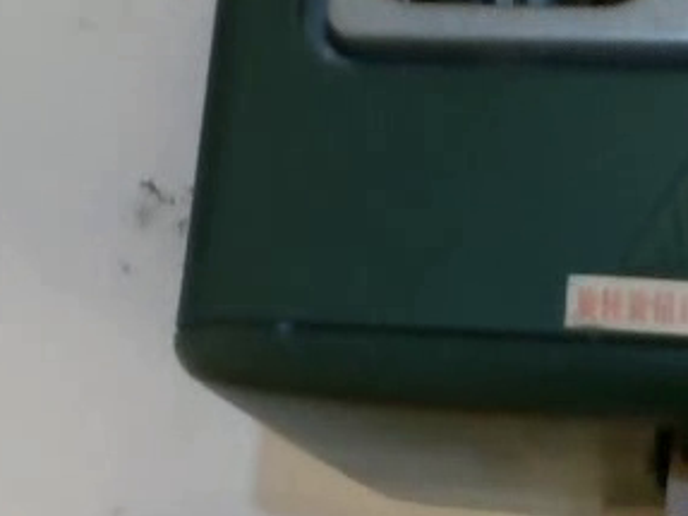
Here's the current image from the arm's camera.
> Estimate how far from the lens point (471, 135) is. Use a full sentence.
In camera coordinates, point (471, 135) has a depth of 6.8 inches.
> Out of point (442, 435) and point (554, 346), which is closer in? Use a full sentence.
Between point (442, 435) and point (554, 346), the lens is nearest to point (554, 346).
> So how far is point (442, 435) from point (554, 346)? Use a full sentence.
Measured point to point, point (442, 435) and point (554, 346) are 1.4 inches apart.
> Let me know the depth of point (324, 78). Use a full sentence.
The depth of point (324, 78) is 7.0 inches.
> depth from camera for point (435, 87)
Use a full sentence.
The camera sees point (435, 87) at a depth of 6.9 inches.
